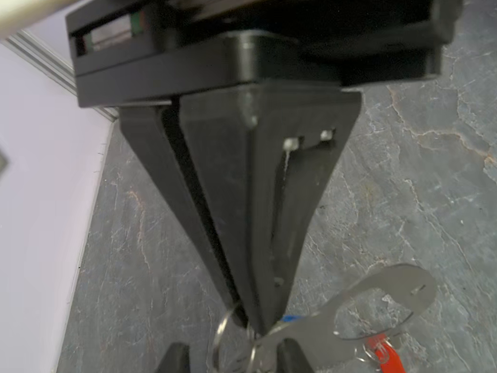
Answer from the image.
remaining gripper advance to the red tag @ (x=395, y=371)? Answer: 10.5 cm
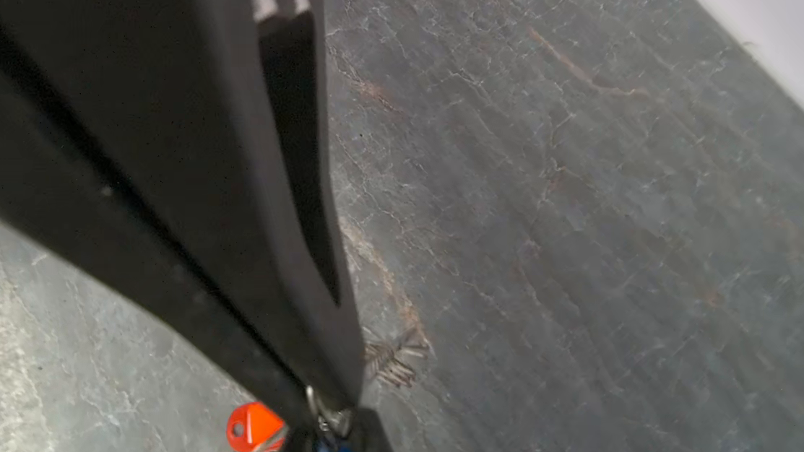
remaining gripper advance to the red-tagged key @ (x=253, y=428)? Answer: 11.2 cm
